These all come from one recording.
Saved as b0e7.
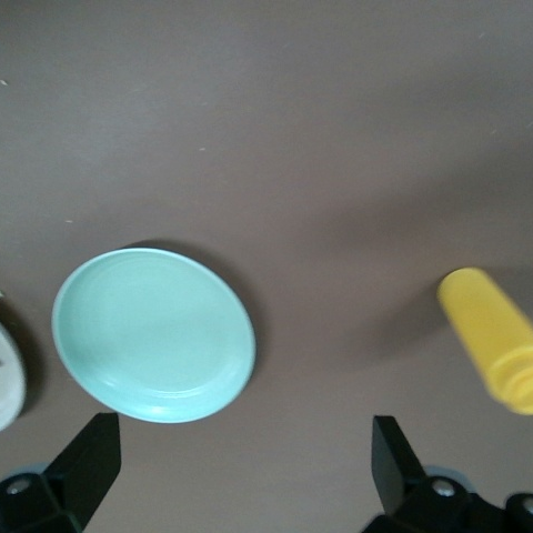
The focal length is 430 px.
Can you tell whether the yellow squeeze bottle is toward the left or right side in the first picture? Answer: right
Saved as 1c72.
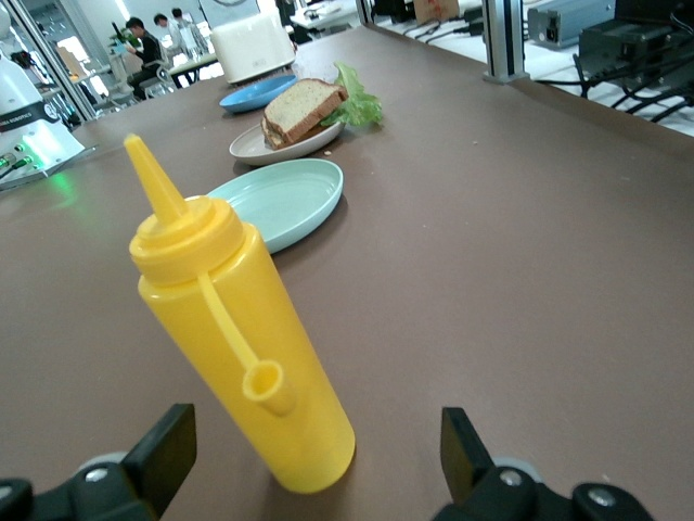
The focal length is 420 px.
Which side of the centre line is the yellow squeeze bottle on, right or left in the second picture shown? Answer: left
